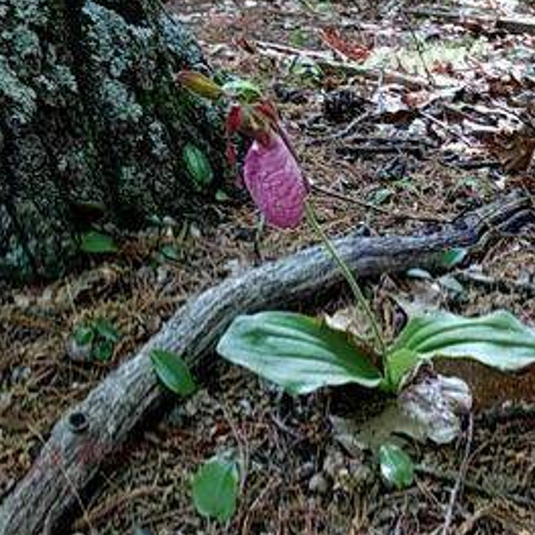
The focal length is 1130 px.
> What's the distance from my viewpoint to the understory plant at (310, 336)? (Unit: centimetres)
Close to 72.1 cm.
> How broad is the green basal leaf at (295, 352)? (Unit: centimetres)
Something like 4.8 cm.
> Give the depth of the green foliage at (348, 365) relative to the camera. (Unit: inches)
Its depth is about 28.5 in.
